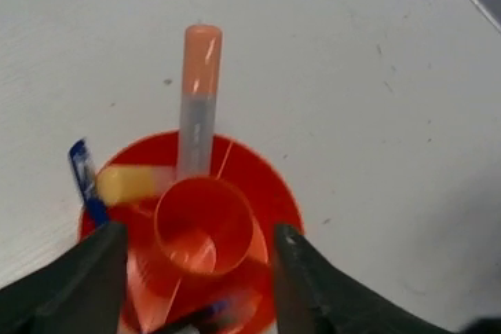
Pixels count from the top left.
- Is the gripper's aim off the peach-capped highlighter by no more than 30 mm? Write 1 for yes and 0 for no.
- 0
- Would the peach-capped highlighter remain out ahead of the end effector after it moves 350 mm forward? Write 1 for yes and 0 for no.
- 0
